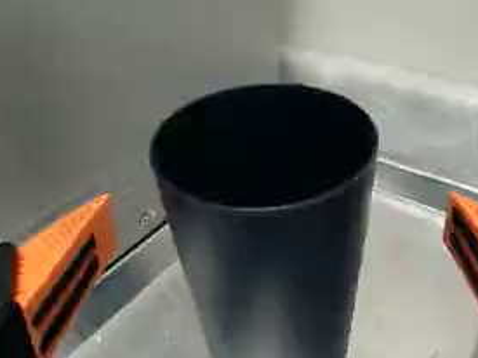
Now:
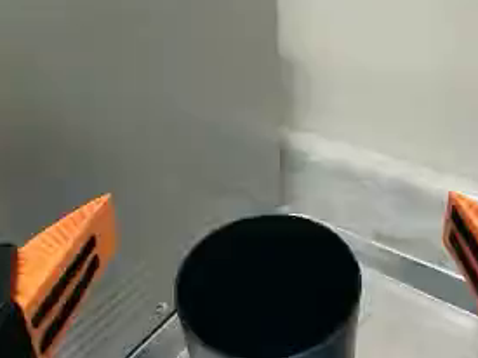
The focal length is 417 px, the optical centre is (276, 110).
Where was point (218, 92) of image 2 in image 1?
out of view
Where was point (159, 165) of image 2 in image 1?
[139, 46]
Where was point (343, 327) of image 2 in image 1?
[357, 177]
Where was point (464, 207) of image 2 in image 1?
on the gripper
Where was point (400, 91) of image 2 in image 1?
out of view
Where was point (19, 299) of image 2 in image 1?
on the gripper
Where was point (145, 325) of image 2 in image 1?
[130, 232]
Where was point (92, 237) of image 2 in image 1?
on the gripper
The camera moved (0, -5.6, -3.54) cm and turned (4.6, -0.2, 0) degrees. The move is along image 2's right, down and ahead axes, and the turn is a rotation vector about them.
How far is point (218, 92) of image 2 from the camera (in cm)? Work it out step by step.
Match in image 1: out of view, so can't triangulate
Estimated depth: about 32.0 cm
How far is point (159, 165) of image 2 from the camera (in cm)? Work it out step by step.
Match in image 1: (139, 46)
Lens distortion: small
With the camera's turn undone = (139, 46) rotated by (-4.6, 0.2, 0) degrees = (142, 80)
Shift in y = 80 - 165 = -85 px
Pixels from centre = 80 - 110 = -30 px
Depth = (focal length * move down - pixels from centre * move ahead) / shift = (417 * (-5.6) - (-30) * (-3.54)) / (-85) = (-2335.2 - 106.2) / (-85) = -2441.4 / (-85) = 28.7 cm
